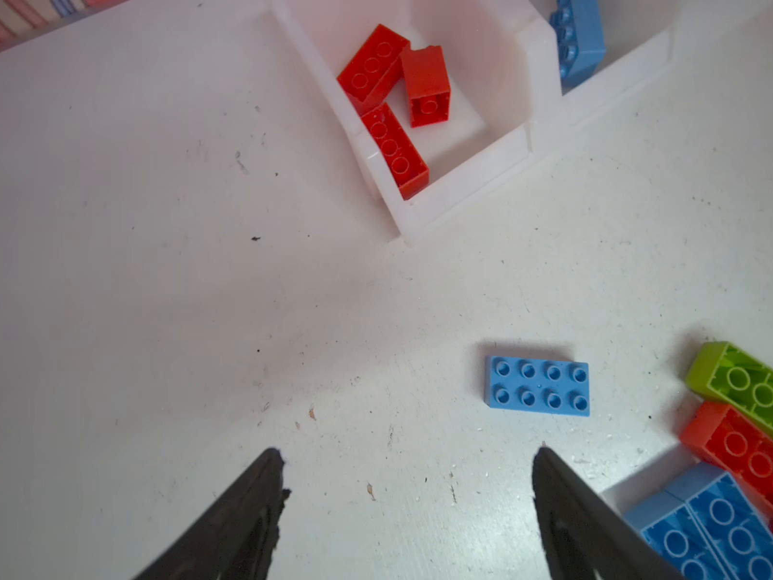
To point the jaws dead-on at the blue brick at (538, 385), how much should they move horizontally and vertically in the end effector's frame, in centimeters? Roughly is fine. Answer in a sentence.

To line the gripper up with the blue brick at (538, 385) in its own frame, it should move 9 cm to the right and 6 cm down.

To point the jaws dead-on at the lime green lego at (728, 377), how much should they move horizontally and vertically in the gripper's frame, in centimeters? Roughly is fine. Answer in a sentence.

The sideways and vertical offset from the gripper's axis to the lime green lego at (728, 377) is 21 cm to the right and 5 cm down.

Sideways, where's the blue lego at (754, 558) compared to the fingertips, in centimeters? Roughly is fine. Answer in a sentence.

The arm's lateral step to align the jaws with the blue lego at (754, 558) is 20 cm to the right.

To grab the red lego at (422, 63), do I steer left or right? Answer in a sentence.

To reach the red lego at (422, 63), the hand has to go right.

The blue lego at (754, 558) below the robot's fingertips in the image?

Yes.

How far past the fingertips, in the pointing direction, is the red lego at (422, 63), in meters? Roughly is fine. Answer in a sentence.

Only counting the approach direction, the red lego at (422, 63) is forward of the fingertip plane by 0.23 m.

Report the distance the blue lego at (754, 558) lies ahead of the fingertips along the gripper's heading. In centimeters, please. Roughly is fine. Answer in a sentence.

The forward offset of the blue lego at (754, 558) from the gripper's fingertips along the gripper's pointing direction is 4 cm.

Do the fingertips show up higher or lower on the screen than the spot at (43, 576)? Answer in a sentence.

In the photo, the fingertips appear higher than the spot at (43, 576).

